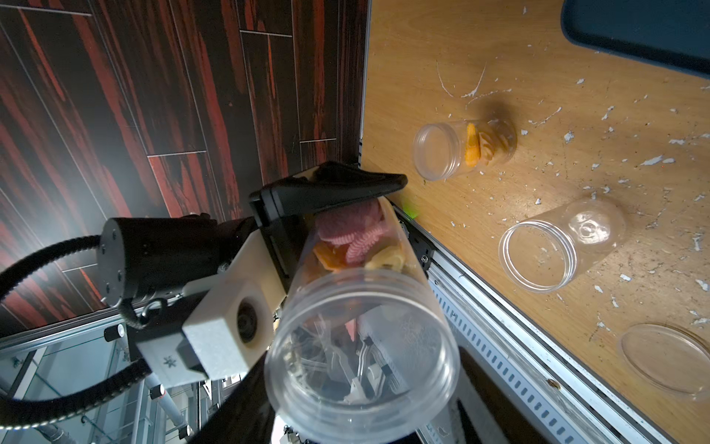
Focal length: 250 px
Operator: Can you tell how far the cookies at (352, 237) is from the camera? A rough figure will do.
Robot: 0.14 m
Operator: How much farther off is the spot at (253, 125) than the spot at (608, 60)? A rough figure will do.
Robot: 0.37 m
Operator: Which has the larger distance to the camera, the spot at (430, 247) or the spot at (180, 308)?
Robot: the spot at (430, 247)
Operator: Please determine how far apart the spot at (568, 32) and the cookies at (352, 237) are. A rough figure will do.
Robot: 0.32 m
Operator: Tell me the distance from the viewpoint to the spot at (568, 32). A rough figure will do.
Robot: 0.26 m
